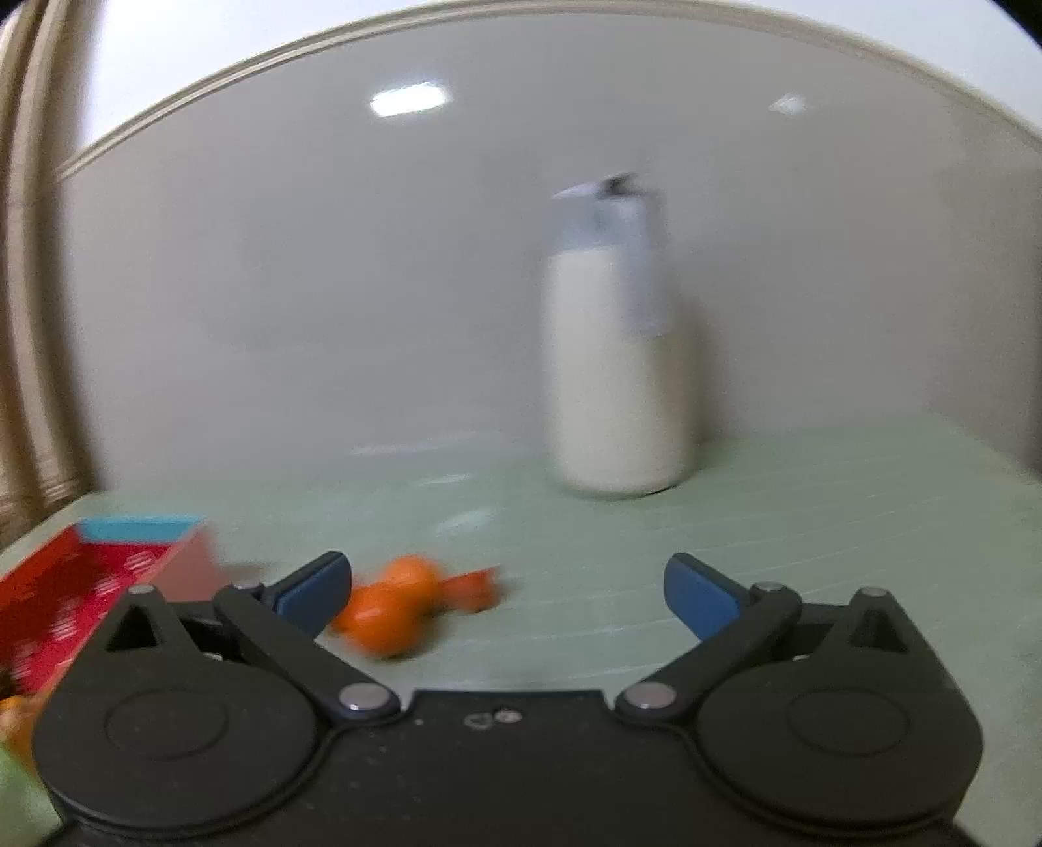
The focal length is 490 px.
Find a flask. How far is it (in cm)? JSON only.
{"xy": [616, 365], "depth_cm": 37.0}
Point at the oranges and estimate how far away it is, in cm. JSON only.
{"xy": [398, 610], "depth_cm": 23.9}
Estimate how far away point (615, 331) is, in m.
0.361
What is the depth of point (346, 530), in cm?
40.2
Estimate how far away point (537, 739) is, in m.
0.049
